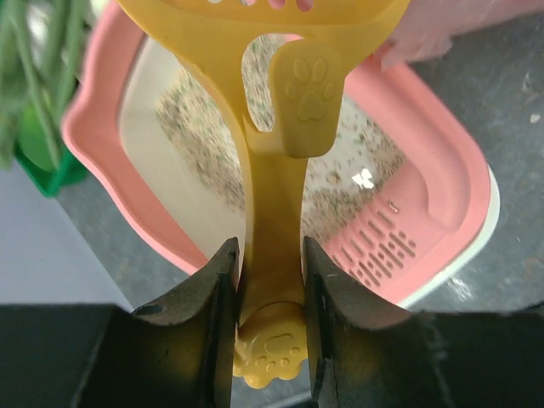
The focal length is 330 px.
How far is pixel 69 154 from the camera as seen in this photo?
472 mm

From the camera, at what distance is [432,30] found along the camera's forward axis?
18.3 centimetres

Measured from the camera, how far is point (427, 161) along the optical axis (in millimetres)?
226

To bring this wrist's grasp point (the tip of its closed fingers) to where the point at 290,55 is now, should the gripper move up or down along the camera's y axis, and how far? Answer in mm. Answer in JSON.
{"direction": "up", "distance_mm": 57}

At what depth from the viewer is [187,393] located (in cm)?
6.5

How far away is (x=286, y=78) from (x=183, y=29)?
30mm

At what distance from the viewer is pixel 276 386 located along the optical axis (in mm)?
497

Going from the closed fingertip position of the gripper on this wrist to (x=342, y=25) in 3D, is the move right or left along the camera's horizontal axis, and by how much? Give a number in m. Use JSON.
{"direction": "right", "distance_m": 0.021}

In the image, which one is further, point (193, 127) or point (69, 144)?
point (193, 127)

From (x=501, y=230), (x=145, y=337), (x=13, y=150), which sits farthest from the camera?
(x=13, y=150)

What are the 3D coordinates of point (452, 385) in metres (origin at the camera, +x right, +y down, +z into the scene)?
(0.018, 0.019, 0.035)

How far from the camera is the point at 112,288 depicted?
2.036ft

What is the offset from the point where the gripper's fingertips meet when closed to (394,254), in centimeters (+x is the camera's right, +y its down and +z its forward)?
(9.6, 2.0, 11.6)

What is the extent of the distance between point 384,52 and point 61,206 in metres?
0.639

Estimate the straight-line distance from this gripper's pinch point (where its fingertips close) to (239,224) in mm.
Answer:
297

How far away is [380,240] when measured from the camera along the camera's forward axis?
27.1cm

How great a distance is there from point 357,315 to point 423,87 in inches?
8.33

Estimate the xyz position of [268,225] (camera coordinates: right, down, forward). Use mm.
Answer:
(-3, 7, 112)

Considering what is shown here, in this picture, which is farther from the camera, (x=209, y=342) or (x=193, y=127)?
(x=193, y=127)

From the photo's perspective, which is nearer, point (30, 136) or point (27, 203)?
point (30, 136)

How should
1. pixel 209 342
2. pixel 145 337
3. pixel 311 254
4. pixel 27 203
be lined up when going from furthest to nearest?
pixel 27 203, pixel 311 254, pixel 209 342, pixel 145 337

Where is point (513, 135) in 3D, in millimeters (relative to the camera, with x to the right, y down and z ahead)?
(208, -61, 290)

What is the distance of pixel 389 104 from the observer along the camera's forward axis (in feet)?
0.722

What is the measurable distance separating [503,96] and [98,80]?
14.55 inches

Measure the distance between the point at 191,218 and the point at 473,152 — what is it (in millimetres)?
302

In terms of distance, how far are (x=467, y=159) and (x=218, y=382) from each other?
0.216 m

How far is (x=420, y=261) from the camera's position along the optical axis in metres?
0.256
